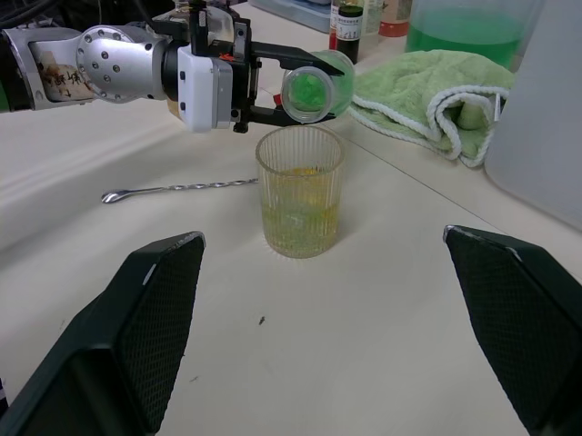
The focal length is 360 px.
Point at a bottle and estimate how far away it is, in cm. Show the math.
Location: (346, 15)
Edges: (337, 30), (360, 31)
Size in the image = sqrt((360 - 337)^2 + (31 - 30)^2) = 23 px
Physical size ≈ 3.8 cm
Distance from the camera = focal length * physical size / size in the image = 360 * 3.8 / 23 = 59.5 cm
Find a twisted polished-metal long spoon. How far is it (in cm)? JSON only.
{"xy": [114, 195], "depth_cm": 37.3}
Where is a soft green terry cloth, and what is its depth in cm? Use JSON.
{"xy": [429, 99], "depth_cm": 41.1}
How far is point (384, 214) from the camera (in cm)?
35.9
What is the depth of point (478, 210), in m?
0.362
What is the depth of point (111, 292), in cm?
6.5
